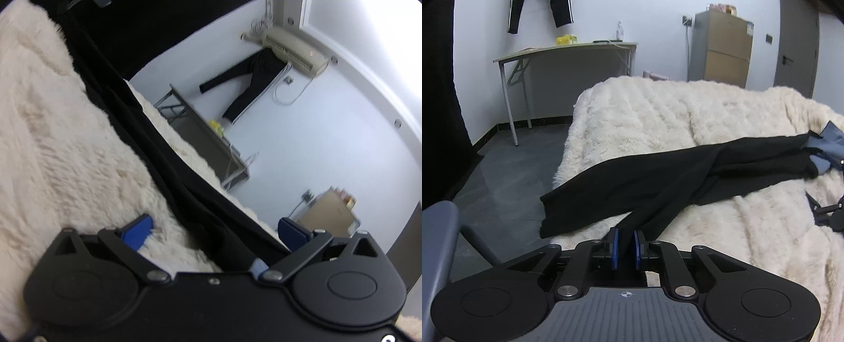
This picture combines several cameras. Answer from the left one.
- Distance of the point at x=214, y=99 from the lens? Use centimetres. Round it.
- 199cm
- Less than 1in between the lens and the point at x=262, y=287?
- nope
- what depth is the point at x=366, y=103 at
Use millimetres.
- 1635mm
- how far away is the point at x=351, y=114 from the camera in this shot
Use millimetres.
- 1661mm
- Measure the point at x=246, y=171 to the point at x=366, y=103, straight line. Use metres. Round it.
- 1.69m
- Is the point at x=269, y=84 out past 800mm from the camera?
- yep
